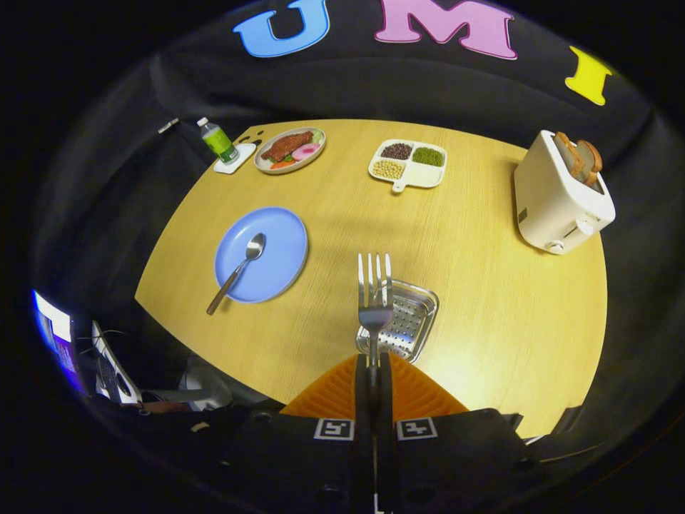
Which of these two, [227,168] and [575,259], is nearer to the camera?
[575,259]

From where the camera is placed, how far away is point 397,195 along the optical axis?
431 mm

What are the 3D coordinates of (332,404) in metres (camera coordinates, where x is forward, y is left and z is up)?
(0.081, 0.007, -0.072)

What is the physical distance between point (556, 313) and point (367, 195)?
1.416 feet

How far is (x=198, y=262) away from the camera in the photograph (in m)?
0.48

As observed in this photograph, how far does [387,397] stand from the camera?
8.4 cm

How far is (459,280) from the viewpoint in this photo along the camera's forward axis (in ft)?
1.06

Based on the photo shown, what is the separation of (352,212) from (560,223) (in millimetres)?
364

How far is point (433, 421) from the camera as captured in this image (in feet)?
0.19

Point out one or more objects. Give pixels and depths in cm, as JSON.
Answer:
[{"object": "perforated metal cutlery holder", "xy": [406, 321], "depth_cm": 30.8}, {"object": "white toaster", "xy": [559, 196], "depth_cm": 20.4}, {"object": "spoon", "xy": [238, 270], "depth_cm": 40.8}, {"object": "green bottle", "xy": [218, 141], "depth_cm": 53.2}, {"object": "blue plate", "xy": [277, 260], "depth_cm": 41.5}, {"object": "round wooden table", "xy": [484, 300], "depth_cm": 29.9}]

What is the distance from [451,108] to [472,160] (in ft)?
0.82

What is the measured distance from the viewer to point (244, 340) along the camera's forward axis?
0.37m

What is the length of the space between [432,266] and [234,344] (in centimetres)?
37.9

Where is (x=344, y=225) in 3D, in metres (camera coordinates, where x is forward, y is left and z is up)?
(0.425, -0.002, 0.067)

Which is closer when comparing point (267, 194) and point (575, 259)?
point (575, 259)

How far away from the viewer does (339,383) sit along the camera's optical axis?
3.96 inches

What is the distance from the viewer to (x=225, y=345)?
0.37 metres

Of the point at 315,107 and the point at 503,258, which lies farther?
the point at 315,107
